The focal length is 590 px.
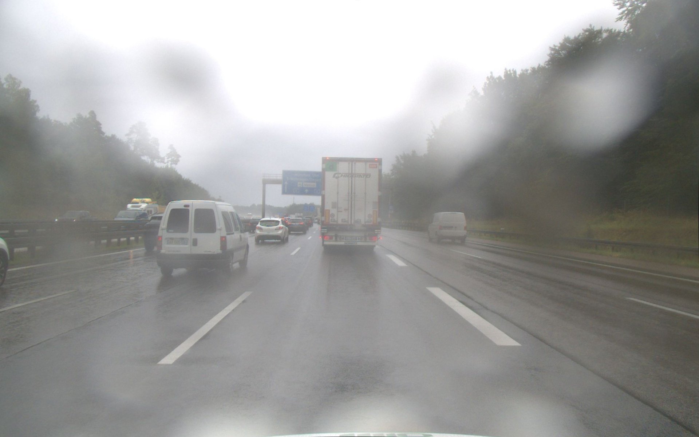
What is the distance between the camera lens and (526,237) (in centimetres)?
4565

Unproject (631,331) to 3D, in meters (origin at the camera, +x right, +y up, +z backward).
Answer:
(3.88, -1.56, -8.25)

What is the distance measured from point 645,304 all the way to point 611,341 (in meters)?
4.07

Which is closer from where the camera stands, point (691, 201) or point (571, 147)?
point (691, 201)

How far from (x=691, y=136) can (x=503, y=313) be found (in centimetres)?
3677

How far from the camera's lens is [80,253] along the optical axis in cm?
2342

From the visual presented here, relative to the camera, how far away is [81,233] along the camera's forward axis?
27.0m

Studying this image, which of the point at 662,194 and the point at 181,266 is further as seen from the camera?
the point at 662,194

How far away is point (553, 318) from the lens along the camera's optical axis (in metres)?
9.12

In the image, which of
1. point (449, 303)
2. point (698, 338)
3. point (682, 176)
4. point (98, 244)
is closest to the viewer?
point (698, 338)

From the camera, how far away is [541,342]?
7.45m

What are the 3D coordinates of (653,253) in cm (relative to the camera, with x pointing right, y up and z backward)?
(1405, -173, -2771)

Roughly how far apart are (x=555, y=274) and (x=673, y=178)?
2702 cm

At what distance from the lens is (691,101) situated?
40.6 meters

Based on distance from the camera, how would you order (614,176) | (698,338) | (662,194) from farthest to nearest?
(614,176), (662,194), (698,338)

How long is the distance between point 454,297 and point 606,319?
311 centimetres

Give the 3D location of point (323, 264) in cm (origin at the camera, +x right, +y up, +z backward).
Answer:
(-137, -203, -2507)

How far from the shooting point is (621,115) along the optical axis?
44.1 m

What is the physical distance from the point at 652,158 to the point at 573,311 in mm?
39072

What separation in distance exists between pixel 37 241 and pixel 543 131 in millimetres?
45683

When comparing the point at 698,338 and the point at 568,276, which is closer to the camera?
the point at 698,338

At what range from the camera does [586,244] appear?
35019mm

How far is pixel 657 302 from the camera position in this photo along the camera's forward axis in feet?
36.9
